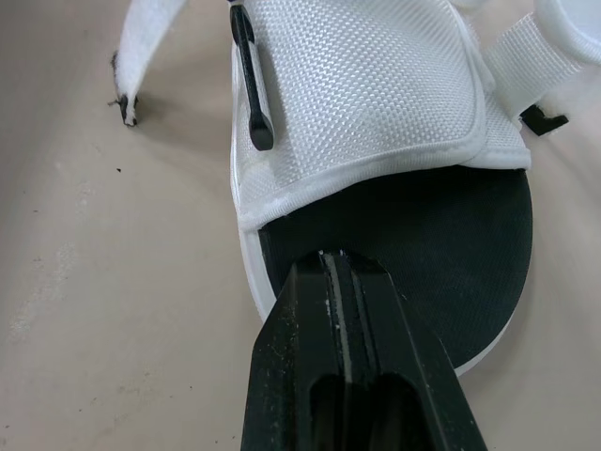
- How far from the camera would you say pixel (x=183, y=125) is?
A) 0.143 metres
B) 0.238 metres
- A
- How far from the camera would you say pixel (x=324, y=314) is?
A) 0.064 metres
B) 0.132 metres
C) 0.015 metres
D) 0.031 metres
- A
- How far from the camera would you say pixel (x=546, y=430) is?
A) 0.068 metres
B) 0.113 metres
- B
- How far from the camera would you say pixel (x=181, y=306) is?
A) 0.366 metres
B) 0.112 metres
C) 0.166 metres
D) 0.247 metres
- B
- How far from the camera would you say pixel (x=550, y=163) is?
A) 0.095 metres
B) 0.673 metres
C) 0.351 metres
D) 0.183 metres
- D
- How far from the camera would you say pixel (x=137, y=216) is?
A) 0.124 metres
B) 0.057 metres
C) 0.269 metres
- A
